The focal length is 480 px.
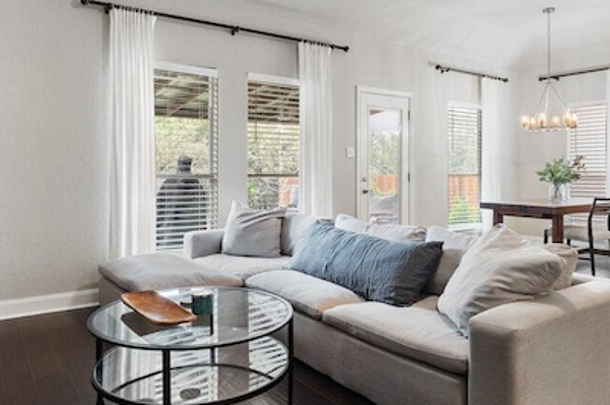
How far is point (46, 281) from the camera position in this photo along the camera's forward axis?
13.0ft

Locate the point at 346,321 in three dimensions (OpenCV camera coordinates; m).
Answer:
(0.21, 0.61, 2.52)

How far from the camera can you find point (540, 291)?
2148mm

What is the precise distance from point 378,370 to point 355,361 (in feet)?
0.55

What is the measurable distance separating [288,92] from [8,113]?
2.73 metres

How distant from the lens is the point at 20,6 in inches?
149

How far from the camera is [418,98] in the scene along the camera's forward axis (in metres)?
6.52

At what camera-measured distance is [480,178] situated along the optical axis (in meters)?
7.44

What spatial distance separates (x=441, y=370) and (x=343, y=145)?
13.0 ft

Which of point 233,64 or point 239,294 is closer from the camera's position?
point 239,294

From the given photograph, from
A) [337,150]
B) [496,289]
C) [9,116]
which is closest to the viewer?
[496,289]

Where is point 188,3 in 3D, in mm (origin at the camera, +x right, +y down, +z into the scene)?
(-1124, -1919, 4583)

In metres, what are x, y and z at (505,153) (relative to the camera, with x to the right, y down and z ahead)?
(3.14, -0.78, 7.70)

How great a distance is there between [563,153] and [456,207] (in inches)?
71.6

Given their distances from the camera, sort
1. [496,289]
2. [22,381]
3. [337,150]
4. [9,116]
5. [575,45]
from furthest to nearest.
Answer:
1. [575,45]
2. [337,150]
3. [9,116]
4. [22,381]
5. [496,289]

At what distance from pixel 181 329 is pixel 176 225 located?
257 cm

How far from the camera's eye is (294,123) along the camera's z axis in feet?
17.7

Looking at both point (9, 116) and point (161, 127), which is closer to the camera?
point (9, 116)

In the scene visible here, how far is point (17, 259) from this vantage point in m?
3.84

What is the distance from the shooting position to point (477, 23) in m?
6.35

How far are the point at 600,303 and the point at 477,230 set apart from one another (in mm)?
5333

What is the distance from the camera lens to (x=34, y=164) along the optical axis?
388 centimetres

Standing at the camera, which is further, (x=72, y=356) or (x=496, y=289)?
(x=72, y=356)
